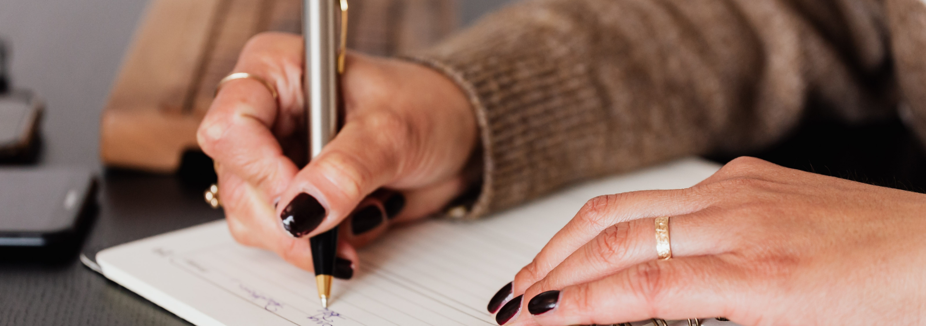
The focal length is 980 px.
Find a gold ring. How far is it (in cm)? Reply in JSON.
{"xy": [248, 77], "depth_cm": 30.9}
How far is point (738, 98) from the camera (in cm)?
44.7
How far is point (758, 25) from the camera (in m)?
0.45
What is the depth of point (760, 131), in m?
0.46
